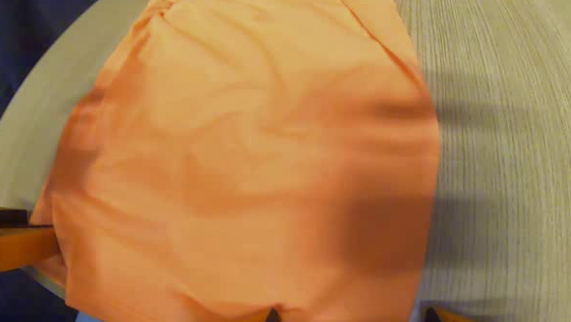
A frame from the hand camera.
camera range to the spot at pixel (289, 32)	22 cm.
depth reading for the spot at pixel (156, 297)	15 cm.
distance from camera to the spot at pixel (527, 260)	11 cm.
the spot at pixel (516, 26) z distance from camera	18 cm.
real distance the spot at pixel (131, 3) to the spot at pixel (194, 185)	45 cm.
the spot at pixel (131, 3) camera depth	40 cm.
